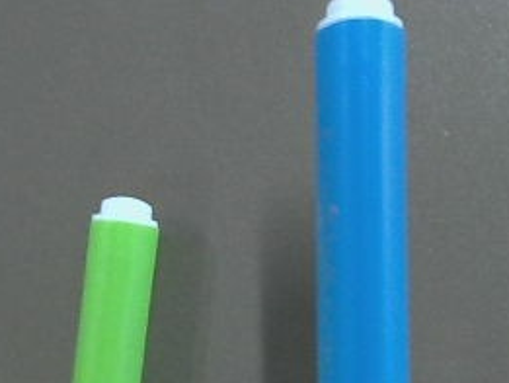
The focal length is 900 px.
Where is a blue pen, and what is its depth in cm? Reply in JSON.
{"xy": [359, 42], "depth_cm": 14.5}
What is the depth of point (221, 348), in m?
0.213
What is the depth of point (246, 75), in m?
0.222
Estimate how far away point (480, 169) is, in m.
0.214
